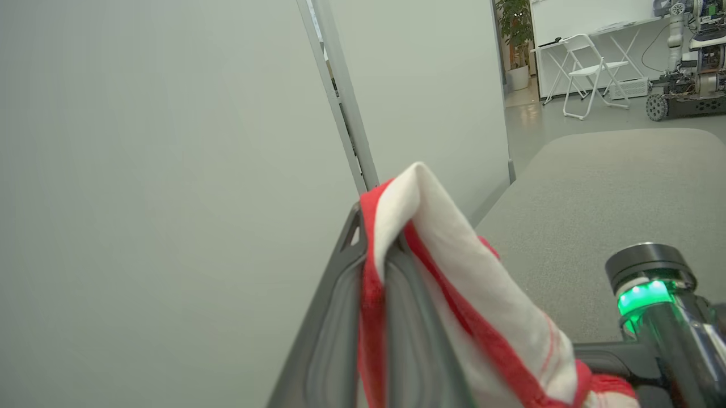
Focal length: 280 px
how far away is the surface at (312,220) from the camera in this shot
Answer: The surface at (312,220) is at a depth of 64 centimetres.
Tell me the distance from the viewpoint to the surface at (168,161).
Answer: The z-distance from the camera to the surface at (168,161) is 44 centimetres.
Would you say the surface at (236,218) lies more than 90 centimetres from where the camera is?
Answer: no
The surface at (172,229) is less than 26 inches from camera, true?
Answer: yes
